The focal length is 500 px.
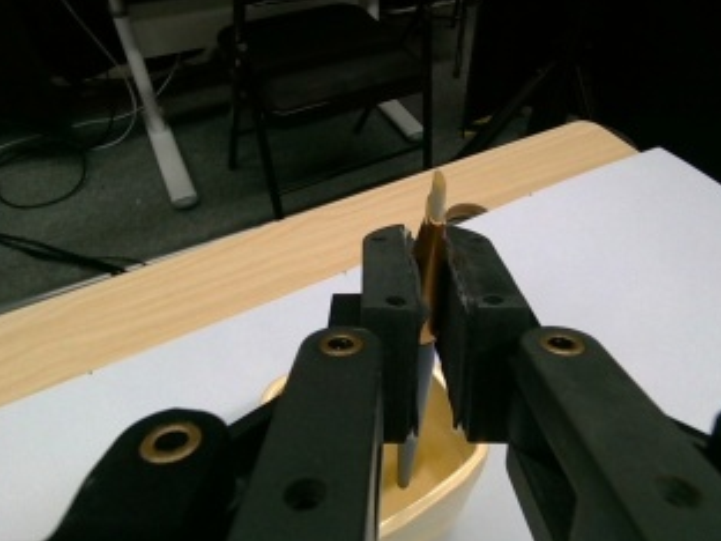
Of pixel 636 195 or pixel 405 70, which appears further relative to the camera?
pixel 405 70

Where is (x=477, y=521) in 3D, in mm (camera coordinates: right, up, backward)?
(69, -149, -292)

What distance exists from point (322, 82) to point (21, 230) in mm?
927

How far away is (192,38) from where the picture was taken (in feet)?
4.72

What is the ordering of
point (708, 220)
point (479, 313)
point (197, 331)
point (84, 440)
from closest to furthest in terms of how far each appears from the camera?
1. point (479, 313)
2. point (84, 440)
3. point (197, 331)
4. point (708, 220)

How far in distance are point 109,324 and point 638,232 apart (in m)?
0.47

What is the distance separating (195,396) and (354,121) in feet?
4.76

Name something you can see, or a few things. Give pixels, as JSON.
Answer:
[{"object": "thin dark stick", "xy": [426, 306]}]

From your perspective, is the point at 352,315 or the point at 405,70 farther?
the point at 405,70

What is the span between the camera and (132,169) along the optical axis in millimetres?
1533

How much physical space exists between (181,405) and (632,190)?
448mm

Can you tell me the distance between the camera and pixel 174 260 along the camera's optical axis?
0.46 metres

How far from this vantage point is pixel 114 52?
1590 mm

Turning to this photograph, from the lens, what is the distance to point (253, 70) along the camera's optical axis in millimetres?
1055

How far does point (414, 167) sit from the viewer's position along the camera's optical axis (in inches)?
59.49

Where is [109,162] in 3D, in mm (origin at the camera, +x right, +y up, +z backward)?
(-753, 324, -1554)

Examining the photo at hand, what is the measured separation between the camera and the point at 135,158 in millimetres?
1570

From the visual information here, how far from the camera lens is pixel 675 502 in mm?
50
